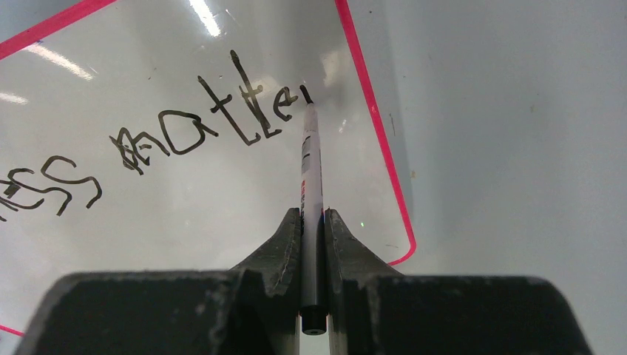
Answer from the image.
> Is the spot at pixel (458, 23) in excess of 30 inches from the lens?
No
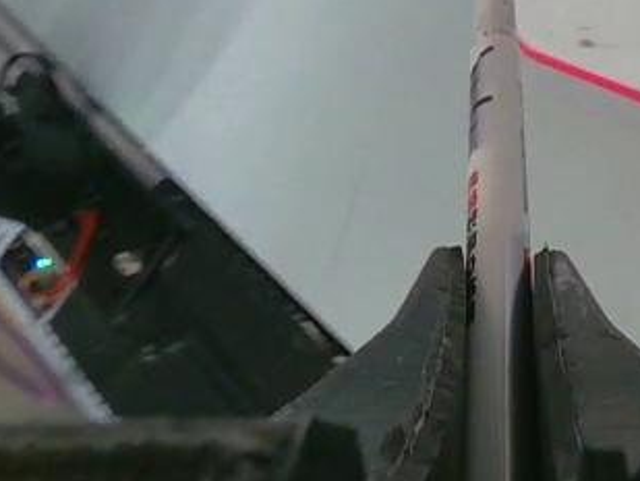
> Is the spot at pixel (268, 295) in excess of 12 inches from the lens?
Yes
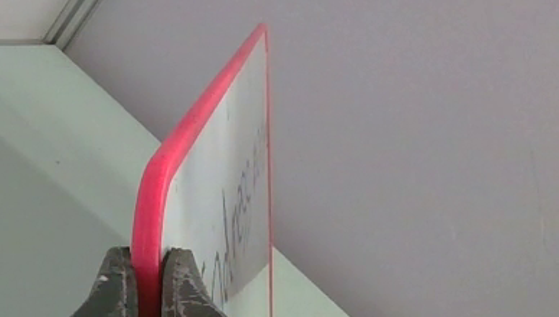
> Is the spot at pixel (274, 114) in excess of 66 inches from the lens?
No
